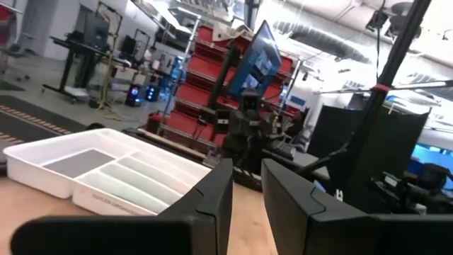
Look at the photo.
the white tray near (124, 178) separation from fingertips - 42.2 centimeters.
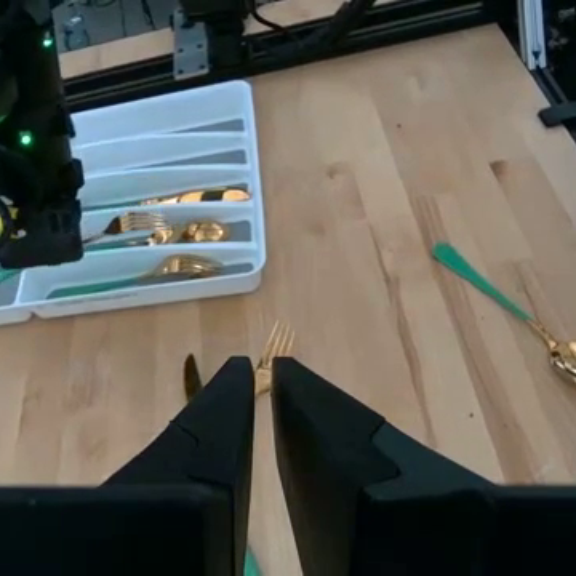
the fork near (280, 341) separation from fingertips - 39.2 centimeters.
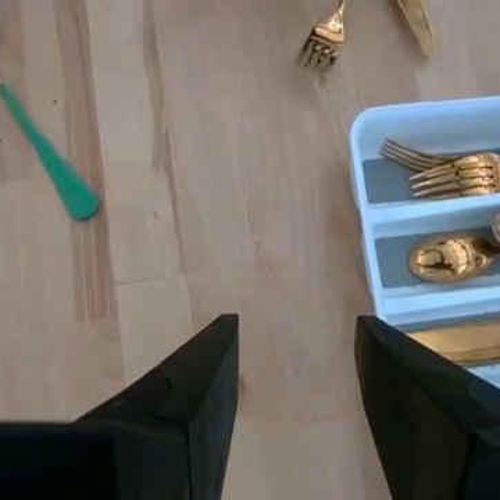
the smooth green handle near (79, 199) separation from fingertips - 23.5 centimeters.
